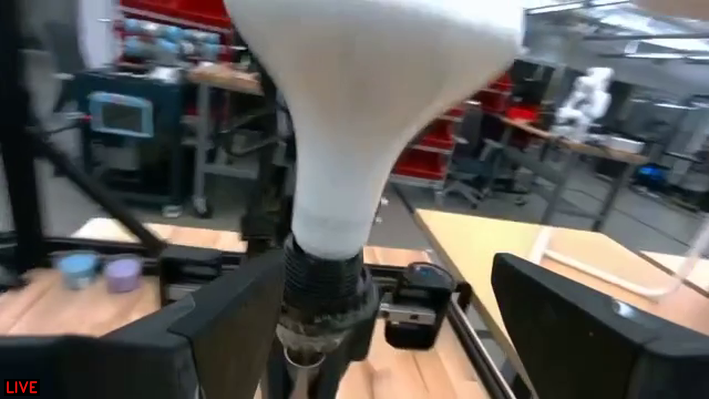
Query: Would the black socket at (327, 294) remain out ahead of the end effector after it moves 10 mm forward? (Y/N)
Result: Y
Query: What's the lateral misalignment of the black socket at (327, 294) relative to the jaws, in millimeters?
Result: Approximately 23 mm left.
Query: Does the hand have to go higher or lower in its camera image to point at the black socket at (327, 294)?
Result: Move the hand down.
